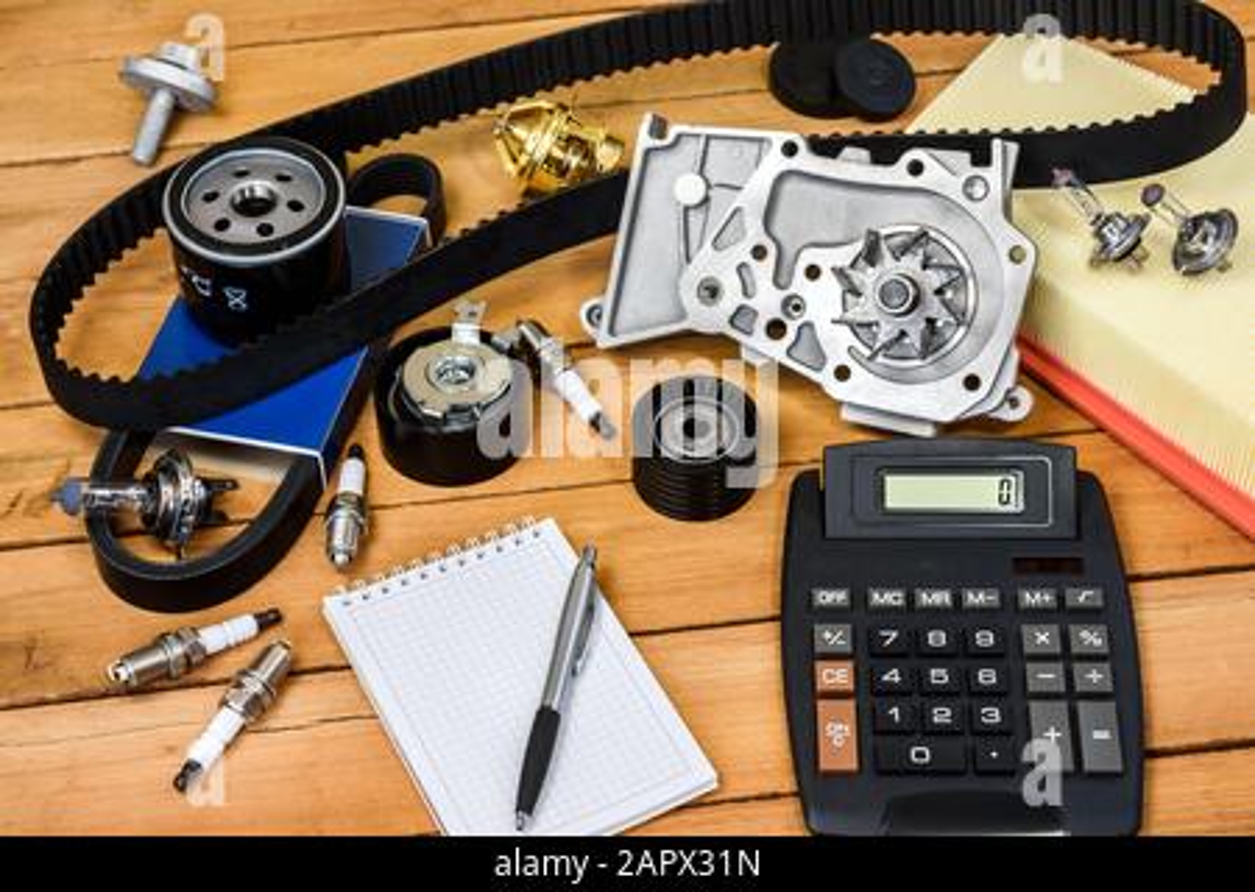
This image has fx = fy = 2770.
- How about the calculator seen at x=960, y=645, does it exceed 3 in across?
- yep
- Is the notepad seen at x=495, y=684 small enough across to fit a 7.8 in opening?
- yep
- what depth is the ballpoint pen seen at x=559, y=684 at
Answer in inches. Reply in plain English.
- It's about 44.5 in away.
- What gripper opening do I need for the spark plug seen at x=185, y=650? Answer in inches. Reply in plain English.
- Close to 0.7 in.
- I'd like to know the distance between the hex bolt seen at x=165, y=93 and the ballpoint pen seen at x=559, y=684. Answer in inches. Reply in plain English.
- Approximately 16.8 in.
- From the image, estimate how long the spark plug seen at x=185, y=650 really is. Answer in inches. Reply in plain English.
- Around 3.0 in long.
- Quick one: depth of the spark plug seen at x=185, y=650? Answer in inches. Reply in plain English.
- Close to 45.2 in.
